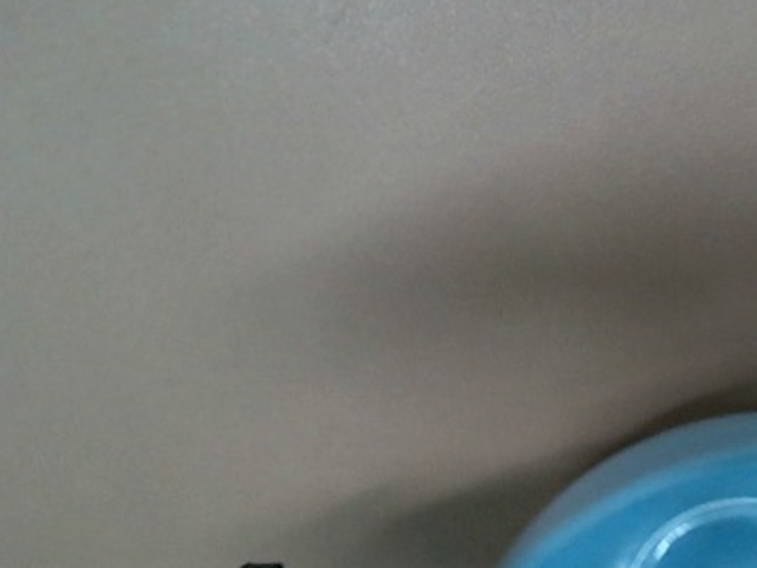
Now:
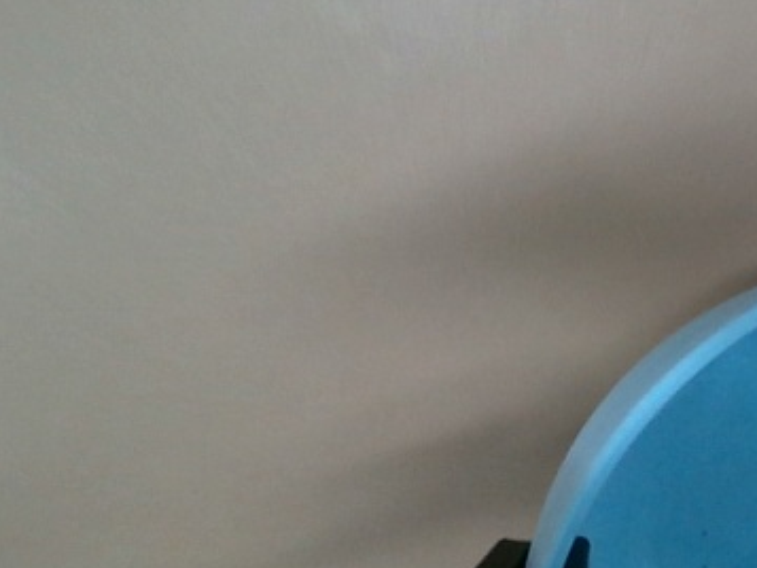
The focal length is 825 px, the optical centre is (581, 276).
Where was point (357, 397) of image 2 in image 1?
[160, 277]
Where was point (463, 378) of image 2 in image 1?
[293, 251]
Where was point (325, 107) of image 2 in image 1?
out of view
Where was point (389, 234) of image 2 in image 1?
[192, 59]
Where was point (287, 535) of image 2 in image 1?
[80, 460]
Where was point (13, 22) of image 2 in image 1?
out of view
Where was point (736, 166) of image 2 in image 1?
out of view
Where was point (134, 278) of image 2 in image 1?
out of view
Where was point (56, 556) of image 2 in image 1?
out of view
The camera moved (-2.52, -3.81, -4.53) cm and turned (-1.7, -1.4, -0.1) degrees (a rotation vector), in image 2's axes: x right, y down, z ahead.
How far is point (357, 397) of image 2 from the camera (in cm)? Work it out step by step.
Match in image 1: (160, 277)
Lens distortion: small
With the camera's turn undone = (160, 277) rotated by (1.7, 1.4, 0.1) degrees = (185, 252)
Disparity in x = 185 - 357 = -172 px
Pixels from centre = 185 - 581 = -396 px
Depth = (focal length * move right - pixels from centre * move ahead) / disparity = (825 * (-2.52) - (-396) * (-4.53)) / (-172) = (-2079 - 1793.88) / (-172) = -3872.88 / (-172) = 22.5 cm
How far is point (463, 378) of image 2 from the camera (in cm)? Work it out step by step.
Match in image 1: (293, 251)
Lens distortion: small
With the camera's turn undone = (293, 251) rotated by (1.7, 1.4, 0.1) degrees = (315, 226)
Disparity in y = 226 - 378 = -152 px
Pixels from centre = 226 - 276 = -50 px
Depth = (focal length * move down - pixels from centre * move ahead) / disparity = (825 * (-3.81) - (-50) * (-4.53)) / (-152) = (-3143.25 - 226.5) / (-152) = -3369.75 / (-152) = 22.2 cm
